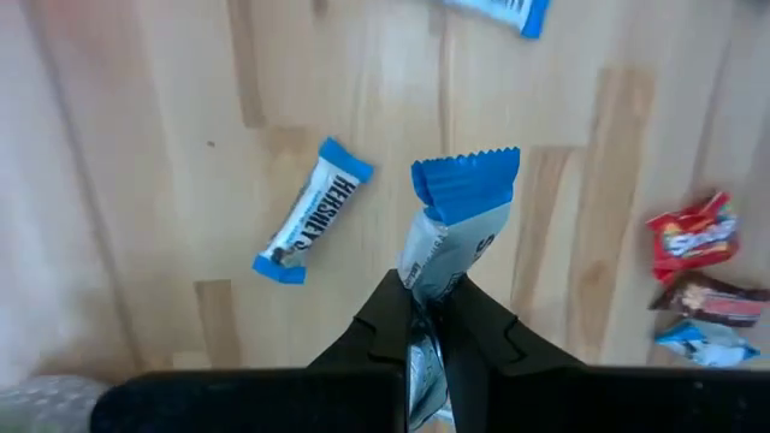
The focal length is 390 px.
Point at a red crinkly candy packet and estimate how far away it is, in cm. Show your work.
Pixel: (696, 230)
Endpoints: (654, 252), (736, 220)
Apparent size = √((736 − 654)² + (252 − 220)²) = 88 px
Actual size ≈ 6.2 cm
Depth = focal length × actual size / apparent size = 390 × 6.2 / 88 = 27.5 cm
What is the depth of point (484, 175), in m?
0.085
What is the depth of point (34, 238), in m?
0.226
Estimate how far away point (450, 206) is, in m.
0.081
